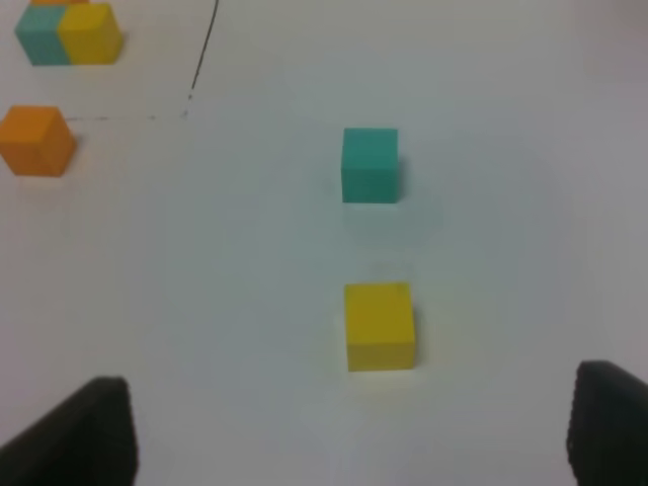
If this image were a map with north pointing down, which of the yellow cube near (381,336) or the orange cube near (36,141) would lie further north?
the yellow cube
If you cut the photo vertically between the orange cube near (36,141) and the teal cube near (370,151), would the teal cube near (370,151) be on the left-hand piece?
no
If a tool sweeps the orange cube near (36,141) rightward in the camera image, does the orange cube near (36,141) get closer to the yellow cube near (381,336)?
yes
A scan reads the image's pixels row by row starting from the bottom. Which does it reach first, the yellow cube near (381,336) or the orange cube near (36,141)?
the yellow cube
